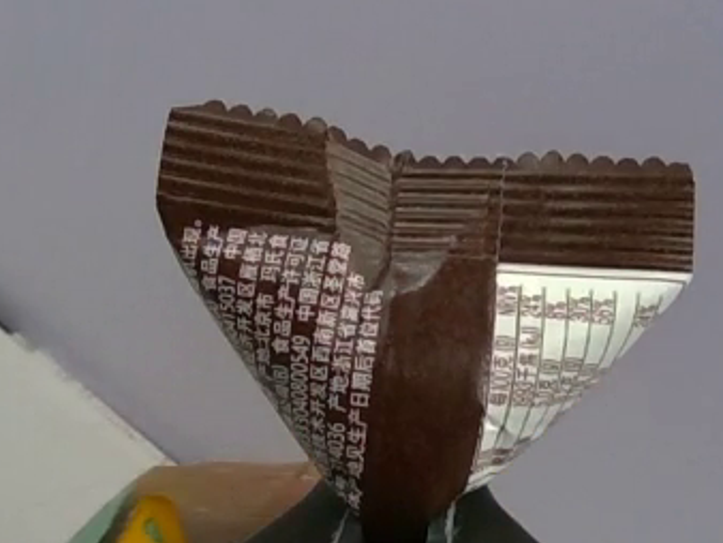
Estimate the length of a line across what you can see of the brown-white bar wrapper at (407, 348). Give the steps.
Real span ≈ 4.3 cm
Endpoints: (384, 531), (433, 158)
Apparent span = √((433 - 384)² + (531 - 158)²) = 376 px
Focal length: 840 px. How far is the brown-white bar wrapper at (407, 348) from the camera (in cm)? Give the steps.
Depth = focal length × real span / apparent span = 840 × 4.3 / 376 = 9.6 cm
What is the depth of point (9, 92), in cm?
53.3
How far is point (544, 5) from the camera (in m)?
0.383
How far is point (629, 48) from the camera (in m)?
0.378
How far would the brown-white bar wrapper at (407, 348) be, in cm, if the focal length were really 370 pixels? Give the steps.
Depth = focal length × real span / apparent span = 370 × 4.3 / 376 = 4.2 cm
